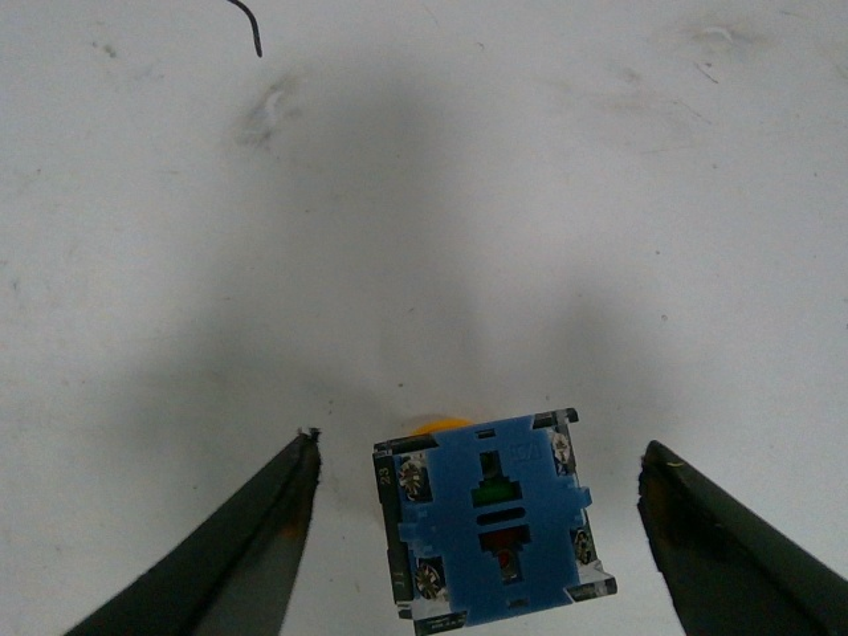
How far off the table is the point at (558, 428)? Its height is 7.5 centimetres.
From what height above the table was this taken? It's 16.4 centimetres up.
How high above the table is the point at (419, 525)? It's 7.4 centimetres up.
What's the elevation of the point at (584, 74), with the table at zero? Its height is 0.0 centimetres.
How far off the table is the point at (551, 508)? It's 7.5 centimetres up.
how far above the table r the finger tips I'd estimate 6.1 centimetres.
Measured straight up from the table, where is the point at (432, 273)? Its height is 0.0 centimetres.
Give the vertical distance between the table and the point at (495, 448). Its height is 7.5 centimetres.
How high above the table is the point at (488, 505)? It's 7.4 centimetres up.
